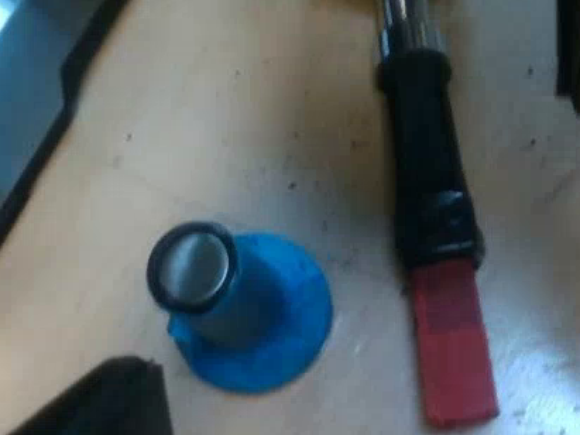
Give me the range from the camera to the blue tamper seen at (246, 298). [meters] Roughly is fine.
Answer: Around 0.22m.
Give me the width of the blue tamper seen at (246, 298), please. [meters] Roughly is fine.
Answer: Looks like 0.05m.
